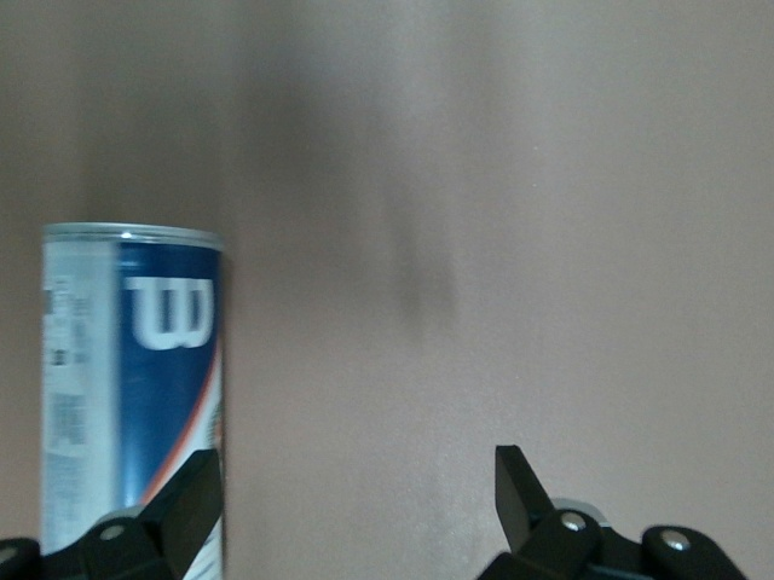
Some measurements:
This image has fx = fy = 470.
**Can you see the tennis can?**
Yep.

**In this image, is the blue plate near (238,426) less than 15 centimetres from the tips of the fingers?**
The camera can't see the blue plate from here.

